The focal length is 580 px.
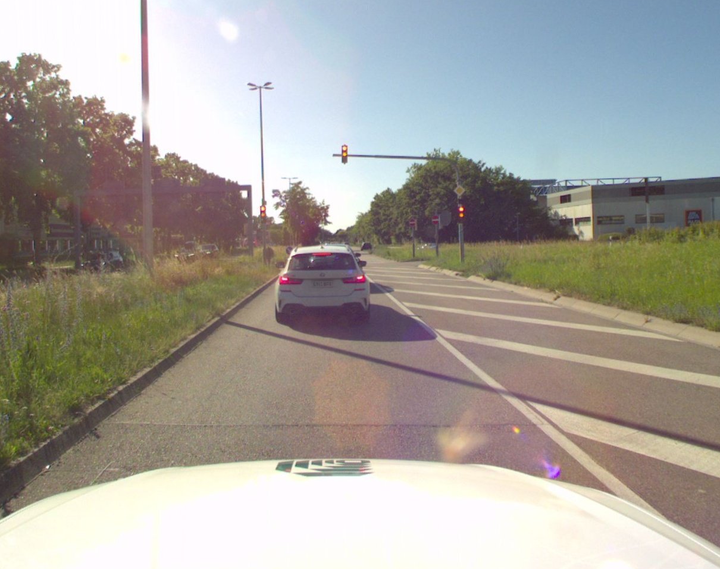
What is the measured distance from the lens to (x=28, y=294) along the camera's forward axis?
8.43 m

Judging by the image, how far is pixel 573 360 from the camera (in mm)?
7549

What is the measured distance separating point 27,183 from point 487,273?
29.2m

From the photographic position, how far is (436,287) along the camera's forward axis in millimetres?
19396

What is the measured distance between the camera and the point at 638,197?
80050 millimetres

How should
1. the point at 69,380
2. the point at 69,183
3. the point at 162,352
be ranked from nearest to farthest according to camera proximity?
1. the point at 69,380
2. the point at 162,352
3. the point at 69,183

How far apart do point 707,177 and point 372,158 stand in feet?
216

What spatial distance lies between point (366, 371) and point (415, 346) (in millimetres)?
1689

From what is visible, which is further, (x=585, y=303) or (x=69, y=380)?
(x=585, y=303)

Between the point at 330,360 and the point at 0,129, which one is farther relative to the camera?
the point at 0,129

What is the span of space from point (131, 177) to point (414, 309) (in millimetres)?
56995

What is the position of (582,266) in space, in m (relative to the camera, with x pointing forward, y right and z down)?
(18.16, 6.66, -0.59)

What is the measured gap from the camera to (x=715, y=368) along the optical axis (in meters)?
7.16

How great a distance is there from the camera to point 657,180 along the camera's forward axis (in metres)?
78.8

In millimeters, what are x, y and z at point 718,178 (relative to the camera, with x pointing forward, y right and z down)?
(75899, 44808, -13328)

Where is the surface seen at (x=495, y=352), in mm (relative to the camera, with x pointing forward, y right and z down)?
(8013, 1778, 888)

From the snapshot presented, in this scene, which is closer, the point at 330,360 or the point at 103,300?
the point at 330,360

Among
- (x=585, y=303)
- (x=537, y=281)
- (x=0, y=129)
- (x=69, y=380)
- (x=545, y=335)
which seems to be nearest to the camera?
(x=69, y=380)

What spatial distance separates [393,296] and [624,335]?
7.43 metres

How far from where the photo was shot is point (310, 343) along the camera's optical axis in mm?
8823

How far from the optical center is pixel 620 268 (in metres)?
16.9

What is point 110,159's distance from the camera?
51685 mm

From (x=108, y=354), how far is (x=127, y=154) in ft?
204
